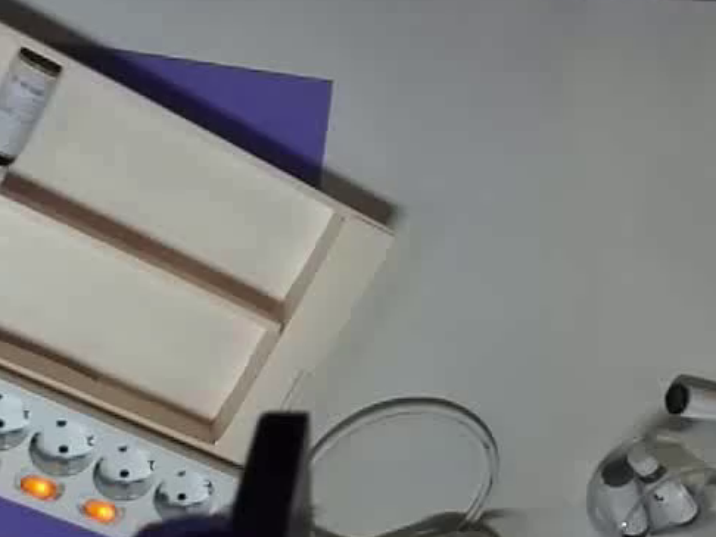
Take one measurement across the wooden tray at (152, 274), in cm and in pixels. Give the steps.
True span: about 18.3 cm
Opposite edges: (42, 383), (172, 114)
Span in pixels = sqrt((172 - 42)^2 + (383 - 114)^2) = 299 px
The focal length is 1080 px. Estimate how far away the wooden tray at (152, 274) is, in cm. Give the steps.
Distance = focal length * true span / span in pixels = 1080 * 18.3 / 299 = 66.1 cm
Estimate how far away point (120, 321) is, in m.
0.676
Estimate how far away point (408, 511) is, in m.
0.797
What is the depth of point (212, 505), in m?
0.711
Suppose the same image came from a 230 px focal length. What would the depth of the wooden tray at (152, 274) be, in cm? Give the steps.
Distance = focal length * true span / span in pixels = 230 * 18.3 / 299 = 14.1 cm
